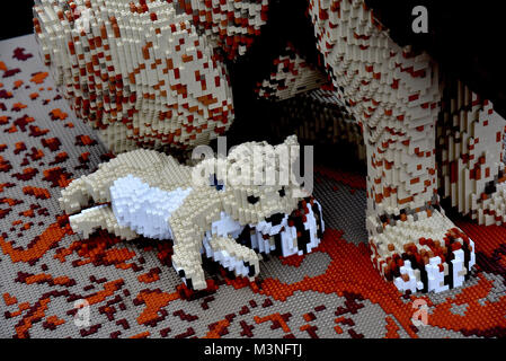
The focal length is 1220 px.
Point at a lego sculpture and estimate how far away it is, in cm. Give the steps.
Pixel: (200, 207)
Opposite edges: (62, 195), (321, 220)
Size in pixels = sqrt((321 - 62)**2 + (220 - 195)**2) = 260 px
True size ~ 50.0 cm
Distance from the camera = focal length * true size / size in pixels = 1220 * 50.0 / 260 = 234.6 cm
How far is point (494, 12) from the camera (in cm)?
182.6
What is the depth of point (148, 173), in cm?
240.9
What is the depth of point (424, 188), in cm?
228.6
